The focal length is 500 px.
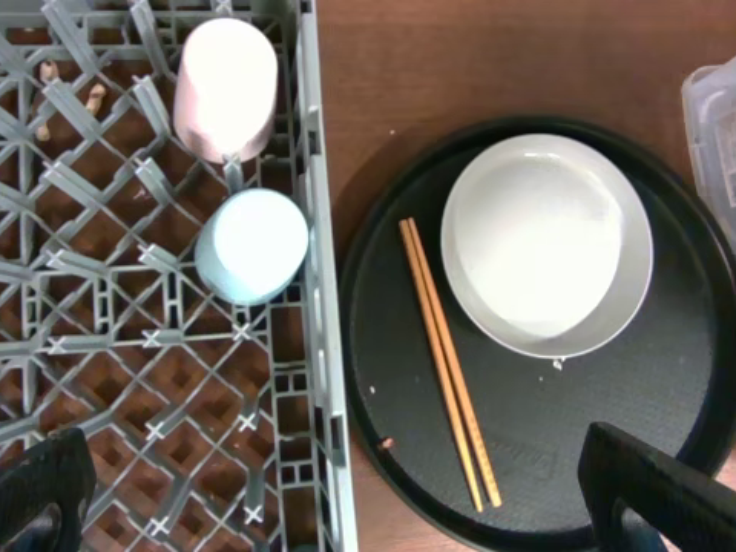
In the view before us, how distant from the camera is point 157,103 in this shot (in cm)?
33.0

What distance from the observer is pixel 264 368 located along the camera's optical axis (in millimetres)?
377

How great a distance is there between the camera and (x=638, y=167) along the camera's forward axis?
44.9 cm

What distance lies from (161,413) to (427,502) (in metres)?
0.212

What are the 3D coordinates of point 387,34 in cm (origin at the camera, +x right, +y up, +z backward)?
(1.6, 21.2, -43.8)

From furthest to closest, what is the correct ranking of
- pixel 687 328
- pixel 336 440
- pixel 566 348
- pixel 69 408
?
pixel 687 328 → pixel 566 348 → pixel 69 408 → pixel 336 440

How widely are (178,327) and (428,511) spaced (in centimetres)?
23.3

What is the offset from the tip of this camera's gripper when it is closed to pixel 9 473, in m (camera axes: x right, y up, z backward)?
(-0.047, 0.004, 0.024)

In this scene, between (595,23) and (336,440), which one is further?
(595,23)

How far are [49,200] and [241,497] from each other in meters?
0.265

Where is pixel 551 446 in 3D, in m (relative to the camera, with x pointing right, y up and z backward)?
(0.150, -0.141, -0.416)

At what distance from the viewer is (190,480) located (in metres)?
0.355

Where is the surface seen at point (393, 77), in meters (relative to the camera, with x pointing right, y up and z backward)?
(0.021, 0.172, -0.433)

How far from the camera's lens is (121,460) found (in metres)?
0.354

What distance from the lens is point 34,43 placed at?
0.376 meters

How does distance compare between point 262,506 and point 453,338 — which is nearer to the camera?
point 262,506

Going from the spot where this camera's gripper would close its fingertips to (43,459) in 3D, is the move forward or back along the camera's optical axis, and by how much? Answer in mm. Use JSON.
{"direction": "back", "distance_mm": 17}

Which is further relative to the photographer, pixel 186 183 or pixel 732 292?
pixel 732 292

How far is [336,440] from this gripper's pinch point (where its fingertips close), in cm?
21.3

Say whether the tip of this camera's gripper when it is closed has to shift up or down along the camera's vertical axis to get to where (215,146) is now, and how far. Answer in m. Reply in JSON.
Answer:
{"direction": "up", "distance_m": 0.126}

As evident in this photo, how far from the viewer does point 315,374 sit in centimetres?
33.8

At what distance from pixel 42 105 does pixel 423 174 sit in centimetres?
30.3

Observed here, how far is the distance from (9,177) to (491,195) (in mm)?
381

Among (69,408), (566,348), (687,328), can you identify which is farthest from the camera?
(687,328)

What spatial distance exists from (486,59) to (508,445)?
1.102ft

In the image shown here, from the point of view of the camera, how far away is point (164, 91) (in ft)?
1.254

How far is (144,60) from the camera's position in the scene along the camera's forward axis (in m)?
0.389
